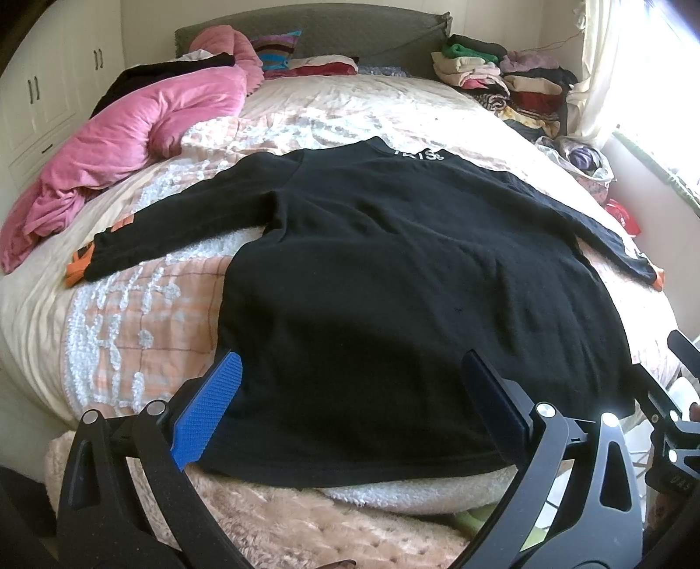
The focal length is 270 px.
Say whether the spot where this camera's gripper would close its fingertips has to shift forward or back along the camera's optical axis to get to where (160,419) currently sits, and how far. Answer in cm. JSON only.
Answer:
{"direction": "back", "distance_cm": 7.3}

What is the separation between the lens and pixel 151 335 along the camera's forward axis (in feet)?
0.621

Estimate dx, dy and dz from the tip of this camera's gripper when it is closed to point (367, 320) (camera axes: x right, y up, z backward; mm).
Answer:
(13, 5, -62)

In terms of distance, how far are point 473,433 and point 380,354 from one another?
0.306ft

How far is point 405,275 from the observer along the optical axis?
0.223m

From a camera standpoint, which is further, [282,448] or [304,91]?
[304,91]

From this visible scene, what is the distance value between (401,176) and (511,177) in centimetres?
21.8

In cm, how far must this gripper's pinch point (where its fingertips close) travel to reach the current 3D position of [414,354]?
7.2

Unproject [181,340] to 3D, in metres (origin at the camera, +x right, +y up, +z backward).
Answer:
(-0.141, -0.052, -0.191)

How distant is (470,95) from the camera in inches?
49.73

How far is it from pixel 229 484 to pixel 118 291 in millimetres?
223

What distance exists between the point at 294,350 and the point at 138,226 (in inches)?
11.49

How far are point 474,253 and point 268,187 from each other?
24.5 centimetres

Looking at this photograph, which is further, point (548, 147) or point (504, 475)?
point (548, 147)

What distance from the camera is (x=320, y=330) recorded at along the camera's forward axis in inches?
7.34

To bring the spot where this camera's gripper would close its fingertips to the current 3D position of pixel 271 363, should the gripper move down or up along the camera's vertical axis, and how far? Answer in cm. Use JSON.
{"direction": "down", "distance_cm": 2.3}

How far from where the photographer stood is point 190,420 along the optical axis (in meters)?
0.063

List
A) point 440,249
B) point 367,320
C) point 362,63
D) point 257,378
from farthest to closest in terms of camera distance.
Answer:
point 362,63, point 440,249, point 367,320, point 257,378

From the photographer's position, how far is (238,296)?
0.629ft

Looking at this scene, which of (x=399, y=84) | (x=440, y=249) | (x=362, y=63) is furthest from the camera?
(x=362, y=63)

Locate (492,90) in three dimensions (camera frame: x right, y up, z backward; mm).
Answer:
(892, 1172, -1193)

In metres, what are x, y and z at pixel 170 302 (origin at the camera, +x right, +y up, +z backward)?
(-0.163, -0.021, -0.207)

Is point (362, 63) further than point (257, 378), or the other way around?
point (362, 63)

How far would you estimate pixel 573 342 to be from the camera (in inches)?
7.50

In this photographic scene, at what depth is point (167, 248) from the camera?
0.251 m

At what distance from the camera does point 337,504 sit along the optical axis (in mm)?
136

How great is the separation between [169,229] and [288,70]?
1643mm
